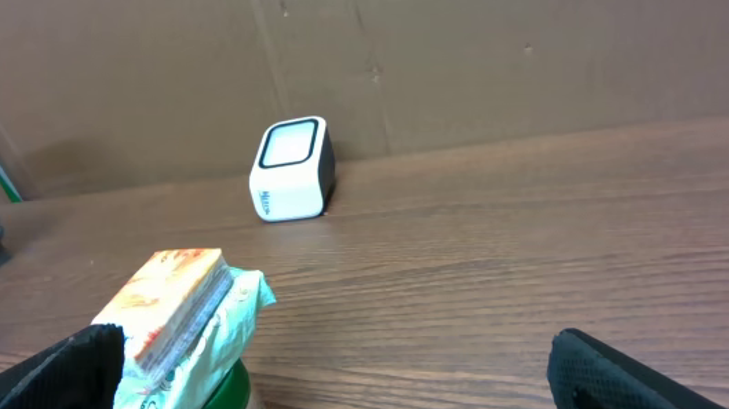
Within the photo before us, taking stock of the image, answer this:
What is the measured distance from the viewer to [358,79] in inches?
23.74

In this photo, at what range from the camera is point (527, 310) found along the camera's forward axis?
13.42 inches

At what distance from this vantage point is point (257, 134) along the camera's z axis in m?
0.69

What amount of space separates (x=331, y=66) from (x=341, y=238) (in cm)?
25.6

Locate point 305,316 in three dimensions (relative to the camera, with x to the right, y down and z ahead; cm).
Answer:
(-5.2, 9.6, 38.9)

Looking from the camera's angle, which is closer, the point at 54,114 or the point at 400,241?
the point at 400,241

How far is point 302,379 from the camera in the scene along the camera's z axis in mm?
330

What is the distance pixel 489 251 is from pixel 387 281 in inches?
3.76

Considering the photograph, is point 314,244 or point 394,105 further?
point 394,105

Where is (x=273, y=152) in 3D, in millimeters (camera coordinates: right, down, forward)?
(-114, -66, 553)

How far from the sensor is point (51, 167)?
842 millimetres

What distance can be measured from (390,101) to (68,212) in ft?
1.97

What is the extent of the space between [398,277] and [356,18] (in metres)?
0.34

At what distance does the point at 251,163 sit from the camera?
718 mm

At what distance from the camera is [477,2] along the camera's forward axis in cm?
52.1

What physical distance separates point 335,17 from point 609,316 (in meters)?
0.45

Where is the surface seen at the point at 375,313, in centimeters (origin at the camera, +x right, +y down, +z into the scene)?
(0.9, 8.9, 37.2)

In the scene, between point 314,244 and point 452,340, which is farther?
point 314,244

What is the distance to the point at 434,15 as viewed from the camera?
0.54m

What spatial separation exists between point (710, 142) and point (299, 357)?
473 mm

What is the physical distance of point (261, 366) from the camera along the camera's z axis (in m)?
0.35

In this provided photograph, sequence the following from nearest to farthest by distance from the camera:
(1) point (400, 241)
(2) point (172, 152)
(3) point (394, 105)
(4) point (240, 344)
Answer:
1. (4) point (240, 344)
2. (1) point (400, 241)
3. (3) point (394, 105)
4. (2) point (172, 152)

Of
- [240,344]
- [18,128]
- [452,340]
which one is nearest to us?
[240,344]
